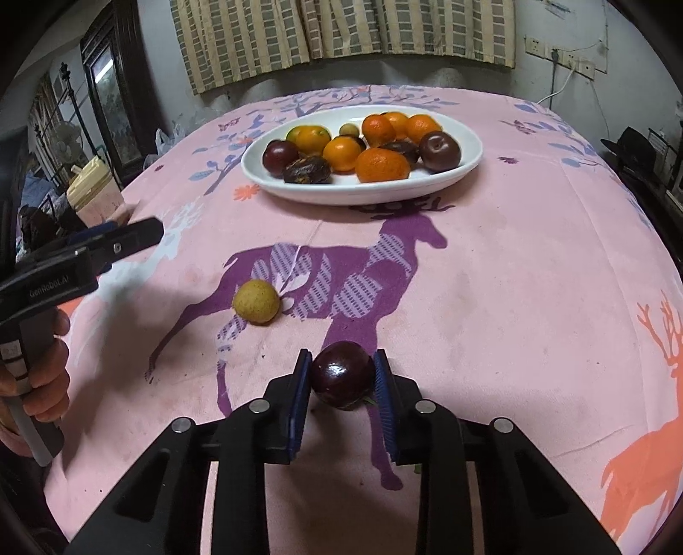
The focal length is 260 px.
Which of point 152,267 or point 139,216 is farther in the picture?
point 139,216

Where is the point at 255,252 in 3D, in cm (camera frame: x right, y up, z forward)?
(-6.7, 3.0, 19.2)

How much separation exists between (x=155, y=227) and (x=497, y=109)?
1.946ft

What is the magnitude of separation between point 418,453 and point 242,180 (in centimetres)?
30.7

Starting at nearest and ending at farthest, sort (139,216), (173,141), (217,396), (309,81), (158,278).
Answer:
(217,396) → (158,278) → (139,216) → (309,81) → (173,141)

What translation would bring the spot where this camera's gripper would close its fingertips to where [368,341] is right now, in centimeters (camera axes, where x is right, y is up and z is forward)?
(1.2, 1.0, 0.8)

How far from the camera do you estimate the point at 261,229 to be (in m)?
0.206

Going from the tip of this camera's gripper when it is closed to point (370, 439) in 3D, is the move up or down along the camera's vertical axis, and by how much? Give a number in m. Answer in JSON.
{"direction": "down", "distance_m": 0.031}

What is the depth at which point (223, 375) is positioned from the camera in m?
0.135

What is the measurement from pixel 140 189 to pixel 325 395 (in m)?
0.506

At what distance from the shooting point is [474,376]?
114mm

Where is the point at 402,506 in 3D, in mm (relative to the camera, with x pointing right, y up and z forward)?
(25, -91, 82)

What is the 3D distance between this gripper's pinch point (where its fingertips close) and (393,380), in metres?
0.037

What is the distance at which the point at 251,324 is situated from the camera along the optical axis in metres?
0.155

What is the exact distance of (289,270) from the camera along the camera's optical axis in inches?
6.93

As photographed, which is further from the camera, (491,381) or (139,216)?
(139,216)

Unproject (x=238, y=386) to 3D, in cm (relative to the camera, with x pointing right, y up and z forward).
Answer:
(-5.8, -5.3, 13.1)

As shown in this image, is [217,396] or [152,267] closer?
[217,396]

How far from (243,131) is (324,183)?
12.93 inches

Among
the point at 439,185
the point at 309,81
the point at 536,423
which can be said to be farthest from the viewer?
the point at 309,81

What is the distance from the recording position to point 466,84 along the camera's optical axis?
702 mm

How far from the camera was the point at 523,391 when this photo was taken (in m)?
0.102

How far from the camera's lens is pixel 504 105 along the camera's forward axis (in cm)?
38.2

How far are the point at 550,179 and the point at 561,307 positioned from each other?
0.585 ft

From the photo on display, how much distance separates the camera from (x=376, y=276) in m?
0.160

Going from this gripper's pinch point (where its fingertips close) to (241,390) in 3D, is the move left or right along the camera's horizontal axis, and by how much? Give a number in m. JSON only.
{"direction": "left", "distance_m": 0.056}

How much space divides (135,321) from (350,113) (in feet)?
1.204
